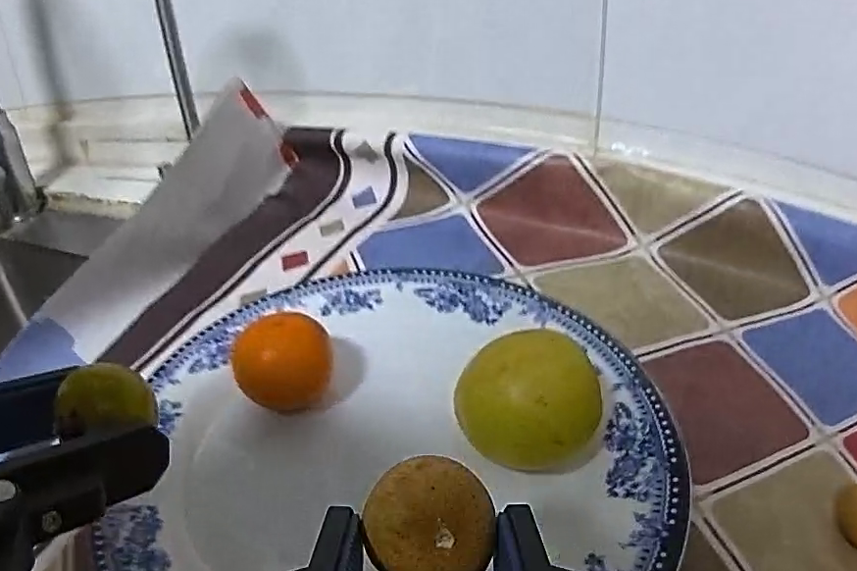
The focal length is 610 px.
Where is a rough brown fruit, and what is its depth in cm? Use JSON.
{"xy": [429, 538], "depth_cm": 10.8}
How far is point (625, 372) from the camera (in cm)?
23.7
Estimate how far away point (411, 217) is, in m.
0.362
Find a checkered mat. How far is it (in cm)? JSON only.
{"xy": [762, 315], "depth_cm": 27.8}
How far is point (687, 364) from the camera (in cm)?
25.6
